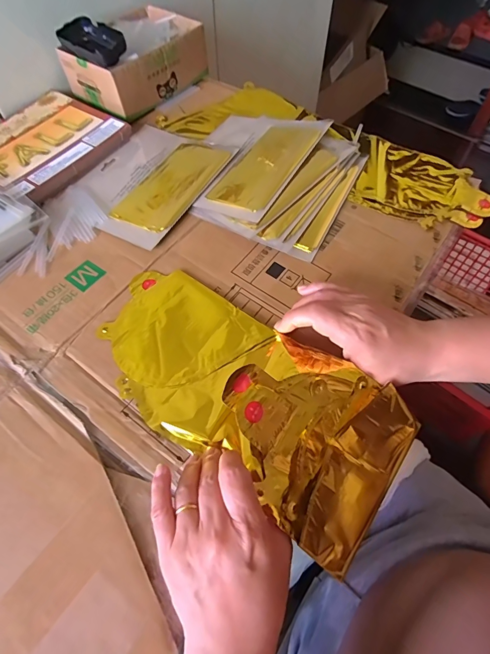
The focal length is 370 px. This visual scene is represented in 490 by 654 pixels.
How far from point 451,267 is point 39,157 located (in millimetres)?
858

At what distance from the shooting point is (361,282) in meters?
0.399

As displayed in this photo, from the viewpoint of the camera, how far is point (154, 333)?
36.0 centimetres

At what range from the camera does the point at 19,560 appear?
0.270 meters

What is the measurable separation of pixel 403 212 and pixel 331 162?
0.108 m

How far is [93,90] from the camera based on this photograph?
1.764 feet

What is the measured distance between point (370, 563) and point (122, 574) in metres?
0.239

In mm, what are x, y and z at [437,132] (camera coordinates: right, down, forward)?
(1035, -1049, 1973)

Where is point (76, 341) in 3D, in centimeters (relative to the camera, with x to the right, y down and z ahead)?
(-16.6, 1.5, 36.1)

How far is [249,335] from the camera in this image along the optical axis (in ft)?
1.175

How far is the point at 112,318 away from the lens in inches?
14.65

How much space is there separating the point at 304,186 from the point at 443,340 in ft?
0.787

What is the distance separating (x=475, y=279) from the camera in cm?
84.6

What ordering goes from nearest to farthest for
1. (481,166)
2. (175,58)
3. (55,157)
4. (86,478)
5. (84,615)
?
(84,615) < (86,478) < (55,157) < (175,58) < (481,166)

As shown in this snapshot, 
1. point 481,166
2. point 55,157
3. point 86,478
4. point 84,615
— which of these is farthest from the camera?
point 481,166

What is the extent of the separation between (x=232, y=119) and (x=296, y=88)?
80.7 centimetres

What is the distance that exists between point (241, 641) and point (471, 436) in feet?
1.811

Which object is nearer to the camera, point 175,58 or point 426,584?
point 426,584

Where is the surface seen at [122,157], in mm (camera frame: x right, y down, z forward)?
(-170, -236, 510)

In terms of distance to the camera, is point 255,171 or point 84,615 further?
point 255,171

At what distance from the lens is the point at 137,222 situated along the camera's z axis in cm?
43.3

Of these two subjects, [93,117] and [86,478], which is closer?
[86,478]

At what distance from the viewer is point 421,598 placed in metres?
0.298
